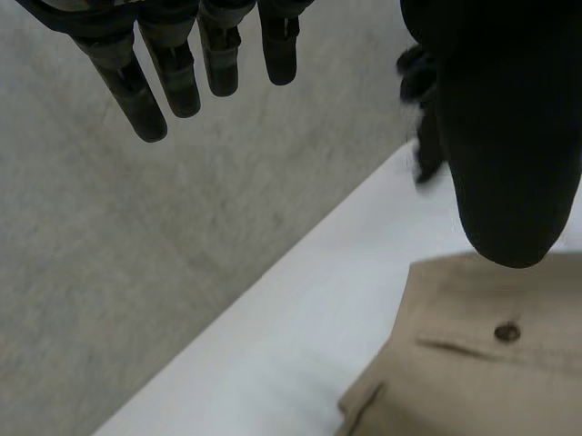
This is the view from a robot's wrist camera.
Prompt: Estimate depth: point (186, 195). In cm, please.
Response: 67.3 centimeters.

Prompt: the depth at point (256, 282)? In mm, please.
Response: 732 millimeters.

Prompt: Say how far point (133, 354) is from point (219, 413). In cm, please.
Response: 26.6 centimeters.

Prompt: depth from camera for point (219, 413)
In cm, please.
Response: 43.3 centimeters.

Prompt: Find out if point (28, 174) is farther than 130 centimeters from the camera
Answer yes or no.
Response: No.

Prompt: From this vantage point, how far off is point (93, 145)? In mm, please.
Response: 597 millimeters.

